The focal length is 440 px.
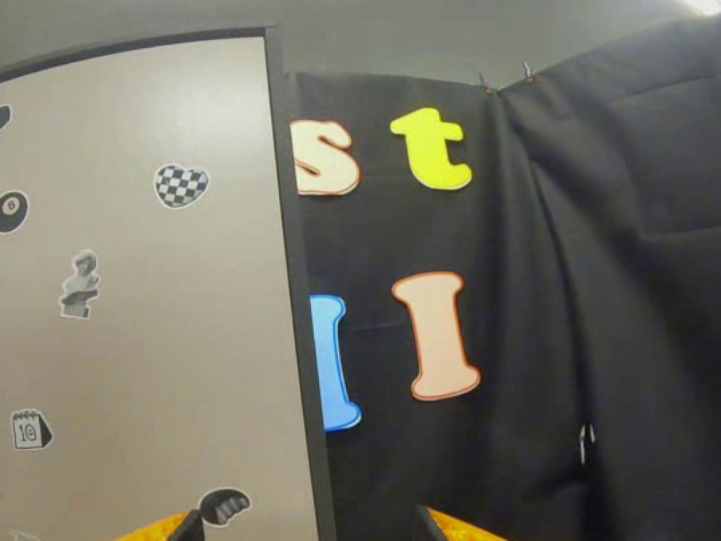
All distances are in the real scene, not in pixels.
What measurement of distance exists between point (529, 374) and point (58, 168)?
96.2 cm

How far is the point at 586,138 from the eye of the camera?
2.859 feet

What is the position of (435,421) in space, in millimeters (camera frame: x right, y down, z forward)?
(186, 395, 938)

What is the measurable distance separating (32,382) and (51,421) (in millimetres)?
42

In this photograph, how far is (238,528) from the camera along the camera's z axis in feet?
0.958

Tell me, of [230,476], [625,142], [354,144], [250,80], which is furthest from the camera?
[354,144]

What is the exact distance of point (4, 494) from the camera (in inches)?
9.27

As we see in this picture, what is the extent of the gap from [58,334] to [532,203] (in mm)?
1018

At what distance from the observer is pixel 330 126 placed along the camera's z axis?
99.9 cm

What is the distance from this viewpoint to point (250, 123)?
359mm

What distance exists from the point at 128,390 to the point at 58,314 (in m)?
0.097

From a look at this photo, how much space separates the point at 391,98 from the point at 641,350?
902 millimetres

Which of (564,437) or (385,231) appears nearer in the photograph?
(564,437)

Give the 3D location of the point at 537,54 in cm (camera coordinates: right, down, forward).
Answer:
(55.9, -77.9, 108.3)

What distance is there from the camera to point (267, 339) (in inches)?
12.87

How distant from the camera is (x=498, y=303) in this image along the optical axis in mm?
1021

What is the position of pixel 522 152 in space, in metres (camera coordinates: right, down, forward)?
(0.434, -0.367, 1.051)

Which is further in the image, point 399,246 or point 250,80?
point 399,246

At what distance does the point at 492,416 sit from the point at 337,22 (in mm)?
1330

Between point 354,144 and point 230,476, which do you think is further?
point 354,144

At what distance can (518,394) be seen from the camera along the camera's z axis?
2.975 ft

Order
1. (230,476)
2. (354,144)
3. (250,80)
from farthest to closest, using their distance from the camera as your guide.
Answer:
(354,144), (250,80), (230,476)

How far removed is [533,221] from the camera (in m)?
0.992
